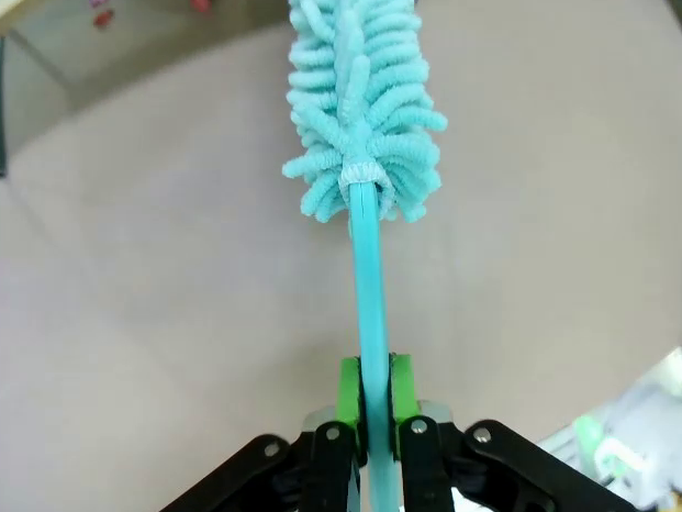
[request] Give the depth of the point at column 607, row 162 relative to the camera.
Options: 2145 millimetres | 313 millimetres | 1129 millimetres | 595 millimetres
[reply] 313 millimetres
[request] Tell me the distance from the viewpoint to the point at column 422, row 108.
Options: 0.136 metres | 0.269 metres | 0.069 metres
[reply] 0.136 metres
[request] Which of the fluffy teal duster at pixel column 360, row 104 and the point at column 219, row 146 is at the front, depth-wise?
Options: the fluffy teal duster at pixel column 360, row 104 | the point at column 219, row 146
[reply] the fluffy teal duster at pixel column 360, row 104
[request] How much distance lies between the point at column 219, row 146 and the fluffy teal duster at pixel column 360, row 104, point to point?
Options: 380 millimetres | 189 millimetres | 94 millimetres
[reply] 189 millimetres
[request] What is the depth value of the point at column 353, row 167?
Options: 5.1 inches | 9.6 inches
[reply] 5.1 inches
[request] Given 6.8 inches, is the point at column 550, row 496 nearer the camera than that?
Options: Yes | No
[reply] Yes
